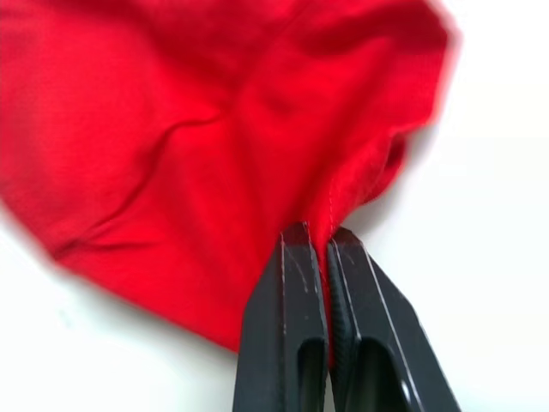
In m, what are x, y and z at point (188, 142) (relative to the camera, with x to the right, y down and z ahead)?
(-0.030, -0.022, 0.115)

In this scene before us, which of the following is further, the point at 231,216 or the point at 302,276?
the point at 231,216

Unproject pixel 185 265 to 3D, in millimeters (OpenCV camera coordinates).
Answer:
(-28, 19, 106)

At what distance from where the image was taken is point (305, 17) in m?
0.110

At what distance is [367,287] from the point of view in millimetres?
66

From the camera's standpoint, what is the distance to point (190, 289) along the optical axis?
10.4 cm

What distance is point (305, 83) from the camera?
0.363 ft

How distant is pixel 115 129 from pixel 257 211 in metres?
0.063

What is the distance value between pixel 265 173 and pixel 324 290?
4.8cm

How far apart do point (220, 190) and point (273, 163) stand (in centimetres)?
2.0

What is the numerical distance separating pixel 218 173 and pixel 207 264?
31 mm

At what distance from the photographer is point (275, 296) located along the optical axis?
0.064 m

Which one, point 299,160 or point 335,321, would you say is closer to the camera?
point 335,321

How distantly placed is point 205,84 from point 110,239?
0.209 ft

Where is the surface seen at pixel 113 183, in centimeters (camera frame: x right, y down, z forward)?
(-5.5, -0.8, 11.4)

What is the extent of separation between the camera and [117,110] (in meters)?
0.126

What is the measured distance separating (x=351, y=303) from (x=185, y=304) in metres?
0.058

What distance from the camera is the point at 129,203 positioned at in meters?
0.112

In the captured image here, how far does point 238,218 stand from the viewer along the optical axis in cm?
10.9

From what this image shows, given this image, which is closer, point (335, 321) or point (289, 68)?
point (335, 321)

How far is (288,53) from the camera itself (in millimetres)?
112
